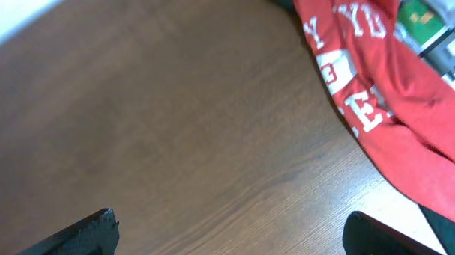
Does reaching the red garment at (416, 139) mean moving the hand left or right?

right

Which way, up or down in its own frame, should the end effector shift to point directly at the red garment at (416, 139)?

down

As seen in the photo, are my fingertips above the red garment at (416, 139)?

no

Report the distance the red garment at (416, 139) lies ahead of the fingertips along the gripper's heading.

approximately 207 millimeters

